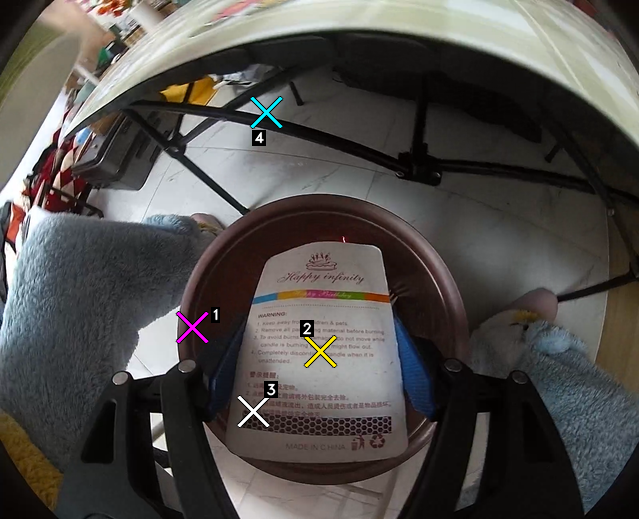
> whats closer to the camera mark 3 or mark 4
mark 3
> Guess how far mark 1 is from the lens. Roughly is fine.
roughly 21 cm
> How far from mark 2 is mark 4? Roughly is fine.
roughly 86 cm
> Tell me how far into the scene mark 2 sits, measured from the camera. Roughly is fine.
roughly 9 cm
